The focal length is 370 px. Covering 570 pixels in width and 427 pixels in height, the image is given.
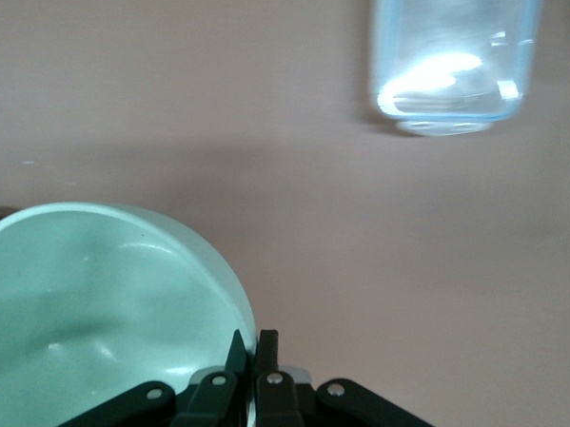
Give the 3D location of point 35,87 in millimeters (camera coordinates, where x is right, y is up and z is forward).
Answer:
(-299, 151, 435)

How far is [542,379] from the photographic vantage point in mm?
490

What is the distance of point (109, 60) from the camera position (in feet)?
1.386

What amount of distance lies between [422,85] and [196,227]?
30.5 centimetres

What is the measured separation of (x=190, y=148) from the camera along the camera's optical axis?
0.442 meters

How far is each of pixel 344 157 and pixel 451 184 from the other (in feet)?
0.429

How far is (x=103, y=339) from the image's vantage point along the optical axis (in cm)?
18.5

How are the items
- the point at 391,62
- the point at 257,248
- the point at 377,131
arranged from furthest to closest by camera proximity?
1. the point at 257,248
2. the point at 377,131
3. the point at 391,62

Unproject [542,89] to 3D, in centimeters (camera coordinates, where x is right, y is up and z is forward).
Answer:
(28.5, 13.7, 40.7)

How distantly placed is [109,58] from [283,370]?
0.425 metres

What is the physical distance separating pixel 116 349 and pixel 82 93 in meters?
0.361

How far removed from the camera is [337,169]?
0.439m

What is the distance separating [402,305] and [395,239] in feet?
0.296

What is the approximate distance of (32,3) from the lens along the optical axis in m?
0.412

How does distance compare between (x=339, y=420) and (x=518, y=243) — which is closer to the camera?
(x=339, y=420)

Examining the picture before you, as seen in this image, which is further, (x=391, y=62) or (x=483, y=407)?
(x=483, y=407)

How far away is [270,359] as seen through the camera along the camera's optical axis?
0.132 m

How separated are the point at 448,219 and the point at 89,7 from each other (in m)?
0.484

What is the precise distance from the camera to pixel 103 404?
10.4cm

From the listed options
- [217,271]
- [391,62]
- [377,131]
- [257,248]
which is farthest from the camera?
[257,248]

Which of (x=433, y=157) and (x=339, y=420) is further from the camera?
(x=433, y=157)

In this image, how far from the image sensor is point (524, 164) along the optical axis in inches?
16.78

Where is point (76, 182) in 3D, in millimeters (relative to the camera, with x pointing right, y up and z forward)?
(-264, 40, 460)
